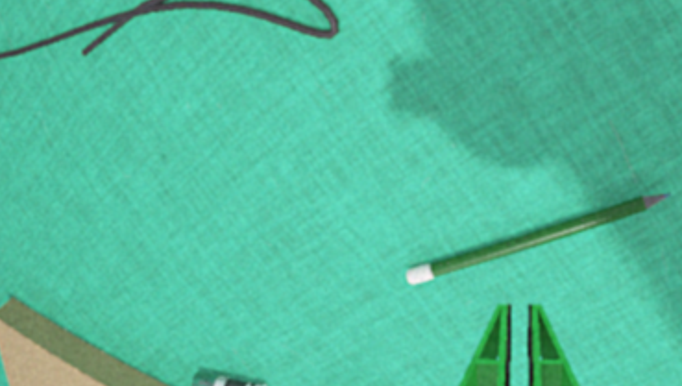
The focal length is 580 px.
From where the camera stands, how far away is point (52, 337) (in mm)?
400

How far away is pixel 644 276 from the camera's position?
0.823 feet

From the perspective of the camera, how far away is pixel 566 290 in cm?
26.7

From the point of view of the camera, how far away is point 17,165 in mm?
361

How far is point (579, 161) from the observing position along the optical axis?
0.240 m

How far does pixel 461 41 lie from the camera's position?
237mm

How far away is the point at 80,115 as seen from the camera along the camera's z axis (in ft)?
1.061
